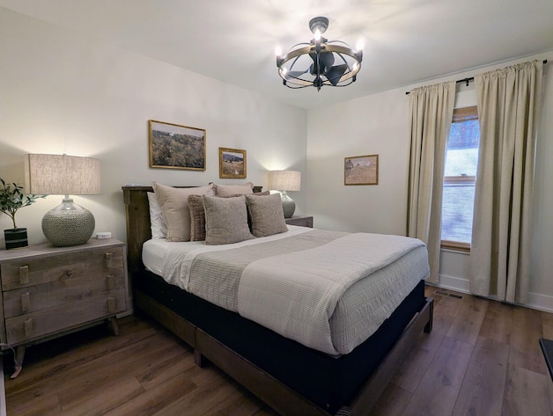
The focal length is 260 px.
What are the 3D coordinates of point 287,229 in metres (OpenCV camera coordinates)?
(0.12, 0.22, 2.70)

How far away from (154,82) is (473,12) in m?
2.78

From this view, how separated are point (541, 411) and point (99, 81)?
3.80 meters

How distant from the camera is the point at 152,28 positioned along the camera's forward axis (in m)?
2.11

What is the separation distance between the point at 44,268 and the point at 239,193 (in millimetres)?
1651

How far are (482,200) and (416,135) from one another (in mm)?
1010

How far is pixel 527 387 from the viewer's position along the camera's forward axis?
5.06 feet

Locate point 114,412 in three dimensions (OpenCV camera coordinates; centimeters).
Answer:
(-85, 108, 139)

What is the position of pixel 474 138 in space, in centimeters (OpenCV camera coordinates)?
(222, -78, 290)

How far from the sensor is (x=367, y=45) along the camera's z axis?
236cm

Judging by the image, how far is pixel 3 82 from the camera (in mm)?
1895

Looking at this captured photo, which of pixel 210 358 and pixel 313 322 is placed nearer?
pixel 313 322

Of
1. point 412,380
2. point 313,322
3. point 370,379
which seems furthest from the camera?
point 412,380

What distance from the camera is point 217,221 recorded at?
2.09 meters

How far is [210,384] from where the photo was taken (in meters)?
1.58

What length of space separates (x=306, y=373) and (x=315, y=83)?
182 centimetres

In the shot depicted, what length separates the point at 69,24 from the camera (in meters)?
2.06

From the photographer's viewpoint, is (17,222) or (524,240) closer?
(17,222)

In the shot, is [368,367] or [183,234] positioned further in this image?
[183,234]

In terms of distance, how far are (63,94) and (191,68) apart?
1.21 meters

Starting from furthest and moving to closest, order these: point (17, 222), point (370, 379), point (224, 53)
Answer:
point (224, 53) → point (17, 222) → point (370, 379)

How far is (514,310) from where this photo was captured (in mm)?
2533

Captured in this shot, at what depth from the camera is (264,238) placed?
7.63 ft
